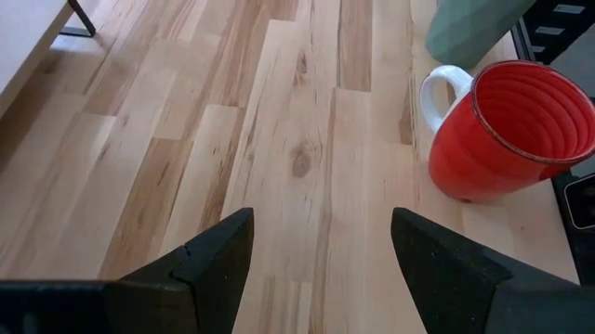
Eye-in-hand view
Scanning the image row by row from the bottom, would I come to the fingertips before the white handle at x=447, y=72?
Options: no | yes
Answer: yes
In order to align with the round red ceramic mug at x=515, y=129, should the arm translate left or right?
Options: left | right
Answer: right
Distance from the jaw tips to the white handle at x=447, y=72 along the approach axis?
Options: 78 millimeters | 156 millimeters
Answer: 156 millimeters
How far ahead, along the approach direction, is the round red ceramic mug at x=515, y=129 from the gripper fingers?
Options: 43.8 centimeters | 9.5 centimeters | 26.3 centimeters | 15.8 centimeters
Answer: 15.8 centimeters
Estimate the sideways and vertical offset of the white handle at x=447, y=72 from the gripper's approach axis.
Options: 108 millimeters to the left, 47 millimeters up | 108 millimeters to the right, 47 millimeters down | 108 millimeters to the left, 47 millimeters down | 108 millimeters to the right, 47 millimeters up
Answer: 108 millimeters to the right, 47 millimeters up
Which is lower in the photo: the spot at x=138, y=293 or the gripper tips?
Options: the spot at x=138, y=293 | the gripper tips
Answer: the spot at x=138, y=293
